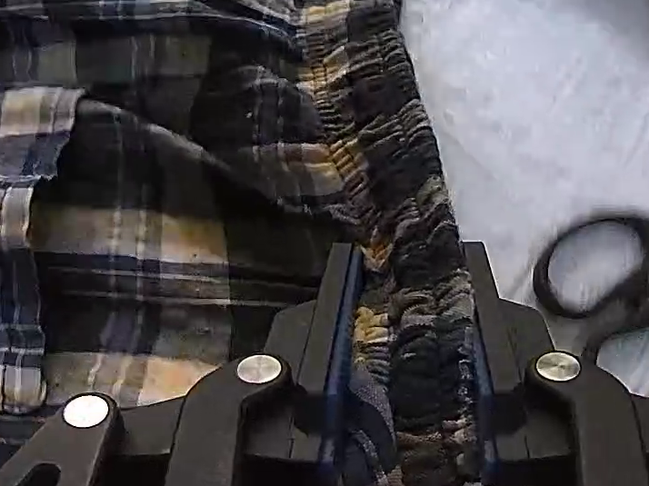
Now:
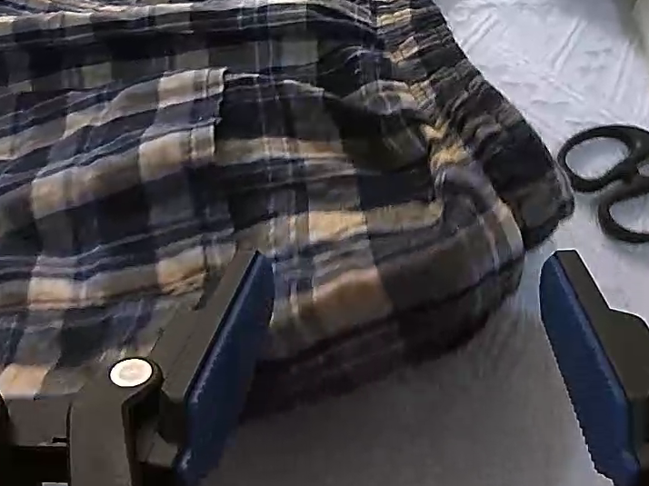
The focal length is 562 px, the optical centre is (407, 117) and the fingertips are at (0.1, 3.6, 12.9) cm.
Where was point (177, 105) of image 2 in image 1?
[18, 138]
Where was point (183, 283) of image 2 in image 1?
out of view
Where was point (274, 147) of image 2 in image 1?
[126, 234]
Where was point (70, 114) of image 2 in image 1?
out of view
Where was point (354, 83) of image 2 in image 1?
[246, 134]
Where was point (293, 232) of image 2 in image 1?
[120, 380]
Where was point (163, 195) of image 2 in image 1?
out of view
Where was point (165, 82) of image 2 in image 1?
[11, 99]
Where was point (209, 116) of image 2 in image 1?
[42, 167]
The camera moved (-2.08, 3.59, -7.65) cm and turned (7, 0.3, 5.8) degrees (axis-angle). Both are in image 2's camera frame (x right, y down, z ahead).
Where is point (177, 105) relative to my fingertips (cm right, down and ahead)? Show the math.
Same point in image 1: (18, 138)
Lens distortion: too large to triangulate
Depth ≈ 19.9 cm
Right of the camera ≈ -8.6 cm
Down from the camera ≈ -0.4 cm
From the fingertips = (right, down, depth) - fingertips = (-8.6, -0.4, 19.9) - (0.1, 3.6, 12.9) = (-8.7, -4.0, 7.0) cm
Would the fingertips close on that exact spot? no
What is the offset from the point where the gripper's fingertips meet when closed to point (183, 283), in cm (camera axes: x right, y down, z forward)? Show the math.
Same point in image 1: out of view, so can't triangulate
Depth ≈ 15.0 cm
Right of the camera ≈ -6.6 cm
Down from the camera ≈ 4.9 cm
From the fingertips = (right, down, depth) - fingertips = (-6.6, 4.9, 15.0) - (0.1, 3.6, 12.9) = (-6.7, 1.3, 2.1) cm
Would the fingertips close on that exact spot? no
